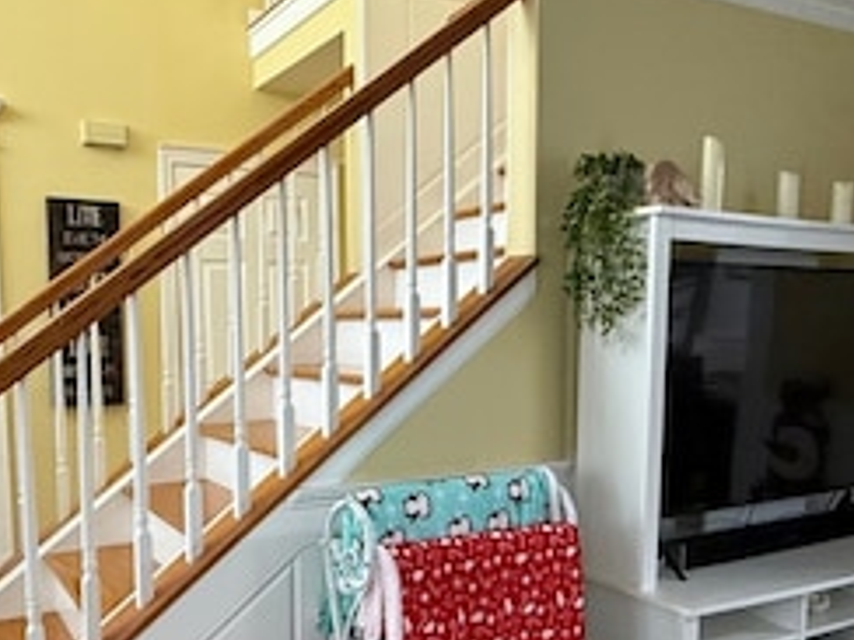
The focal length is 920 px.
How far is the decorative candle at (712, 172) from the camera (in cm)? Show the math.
Edge pixels: (713, 135), (712, 210)
Real size ≈ 21.4 cm
Apparent size = √((713 - 712)² + (210 - 135)²) = 75 px
Depth = focal length × real size / apparent size = 920 × 21.4 / 75 = 262.5 cm
